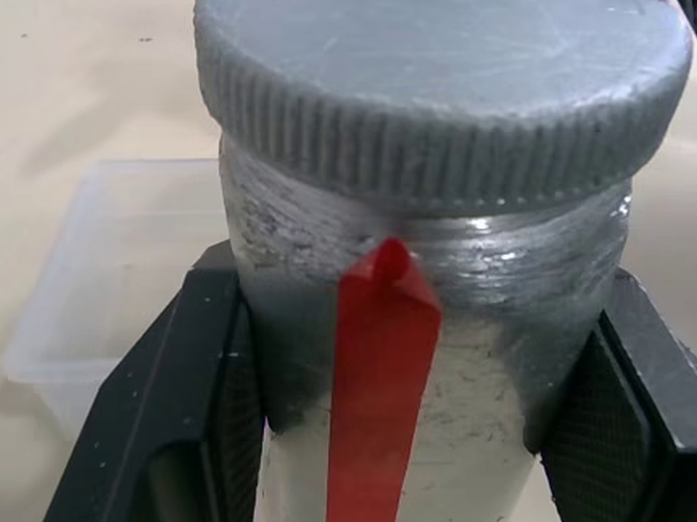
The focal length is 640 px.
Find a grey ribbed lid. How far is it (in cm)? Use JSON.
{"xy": [443, 76], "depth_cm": 5.5}
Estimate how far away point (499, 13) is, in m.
0.064
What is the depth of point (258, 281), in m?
0.067
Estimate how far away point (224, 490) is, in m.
0.063
